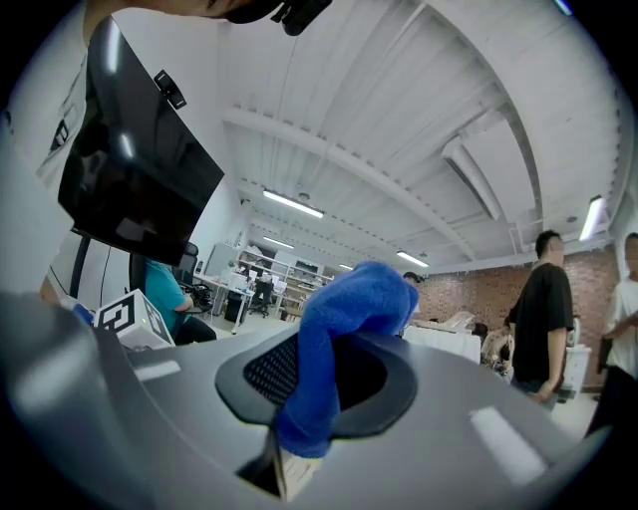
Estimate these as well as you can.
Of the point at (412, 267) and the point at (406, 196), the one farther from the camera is the point at (412, 267).
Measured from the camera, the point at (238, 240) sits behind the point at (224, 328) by 1.55 meters.
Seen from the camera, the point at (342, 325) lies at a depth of 0.08 meters.
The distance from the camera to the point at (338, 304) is 0.08 meters.
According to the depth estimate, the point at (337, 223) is 3.74 meters from the camera.
